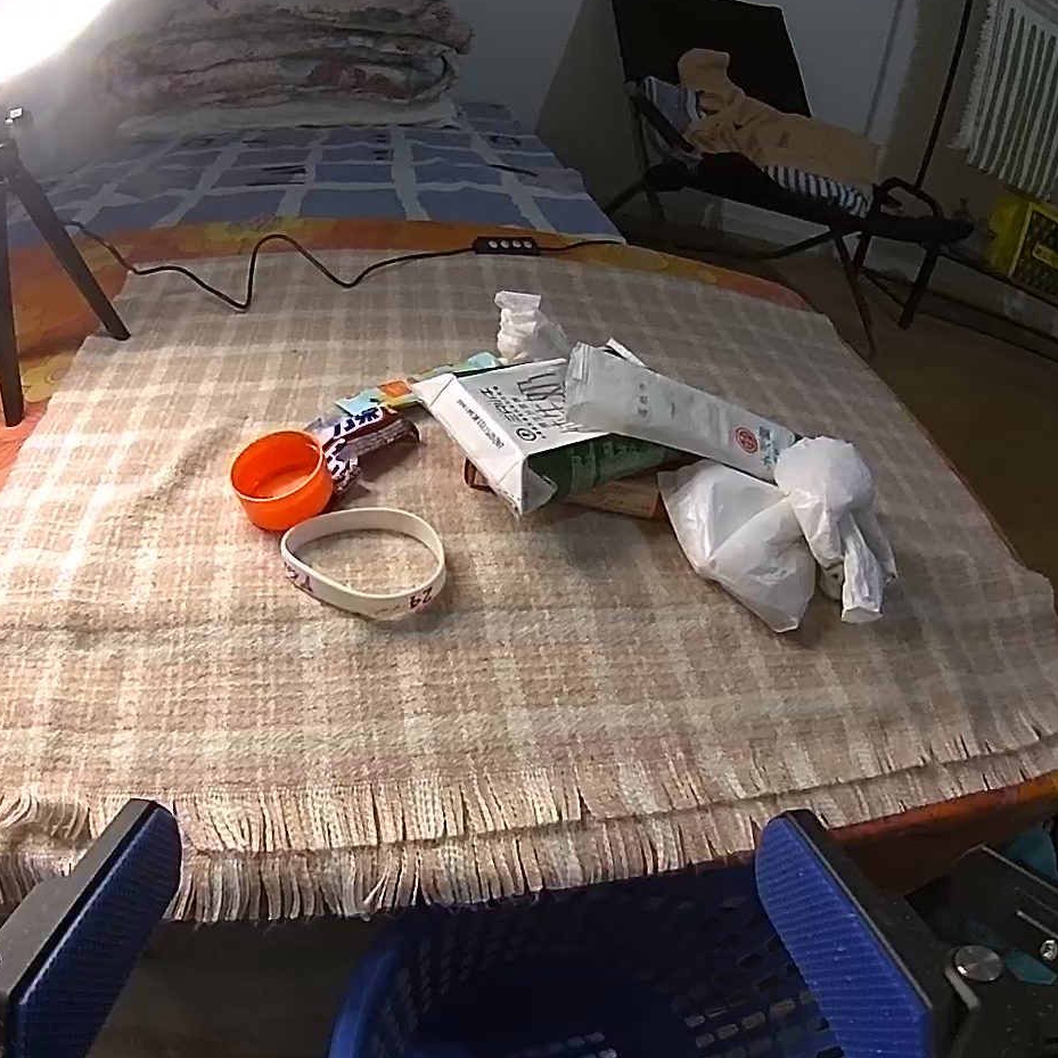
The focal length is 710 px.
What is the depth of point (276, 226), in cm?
60.7
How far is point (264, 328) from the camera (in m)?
0.446
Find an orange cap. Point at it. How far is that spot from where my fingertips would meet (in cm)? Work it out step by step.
Where the fingertips would meet: pixel (460, 797), depth ≈ 13.1 cm
Orange cap: pixel (283, 476), depth ≈ 33.0 cm
Ahead = object depth − fingertip depth = 33.0 − 13.1 = 19.9 cm
Right of the fingertips ≈ -8.6 cm
Down from the fingertips ≈ -10.1 cm
Total distance = √(ahead² + right² + down²) = √(19.9² + (-8.6)² + (-10.1)²) = 23.9 cm
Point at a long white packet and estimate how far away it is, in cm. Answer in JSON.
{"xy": [670, 411], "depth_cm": 31.8}
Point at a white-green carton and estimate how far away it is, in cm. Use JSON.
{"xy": [516, 428], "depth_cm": 30.7}
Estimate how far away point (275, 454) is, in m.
0.327
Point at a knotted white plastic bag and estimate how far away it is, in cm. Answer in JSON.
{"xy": [784, 531], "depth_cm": 30.5}
